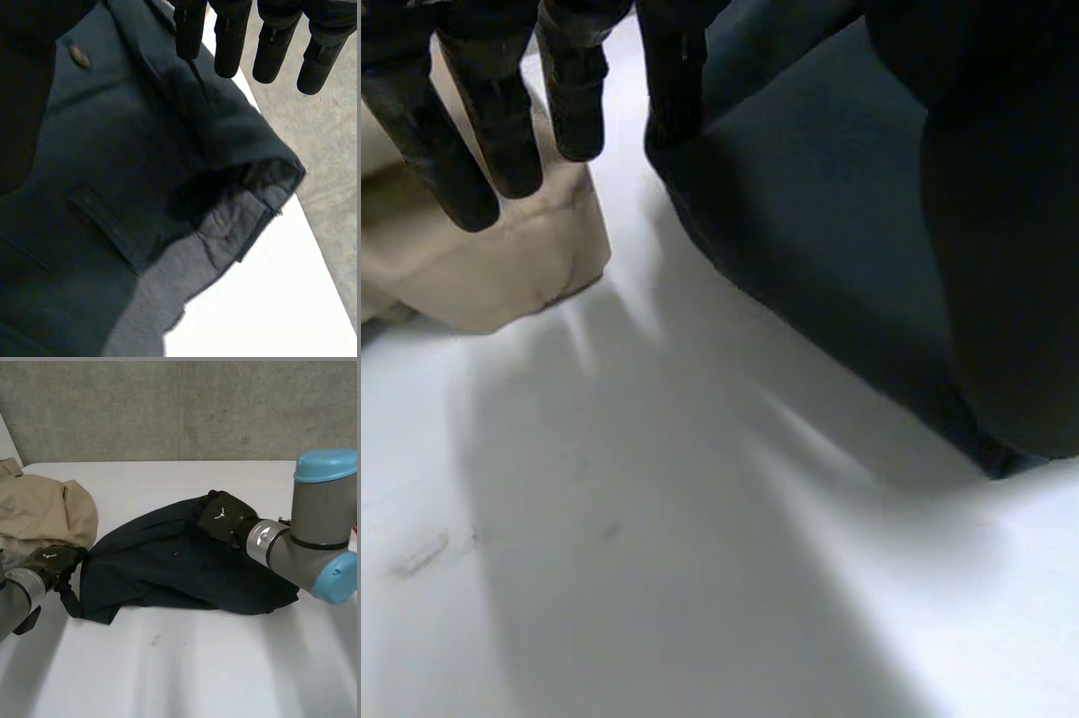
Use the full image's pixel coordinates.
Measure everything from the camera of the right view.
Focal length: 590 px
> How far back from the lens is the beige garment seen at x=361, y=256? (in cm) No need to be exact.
The camera sees the beige garment seen at x=361, y=256 at a depth of 20cm.
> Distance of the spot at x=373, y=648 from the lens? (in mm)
Relative to the camera, the spot at x=373, y=648 sits at a depth of 139mm.
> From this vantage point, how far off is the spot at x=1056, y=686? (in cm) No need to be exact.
The distance between the lens and the spot at x=1056, y=686 is 11cm.
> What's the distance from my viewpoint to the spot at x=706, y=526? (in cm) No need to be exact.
The depth of the spot at x=706, y=526 is 14cm.
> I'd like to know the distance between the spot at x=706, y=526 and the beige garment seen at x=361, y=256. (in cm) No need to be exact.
The spot at x=706, y=526 and the beige garment seen at x=361, y=256 are 16cm apart.
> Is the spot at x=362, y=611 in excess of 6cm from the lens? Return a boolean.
true
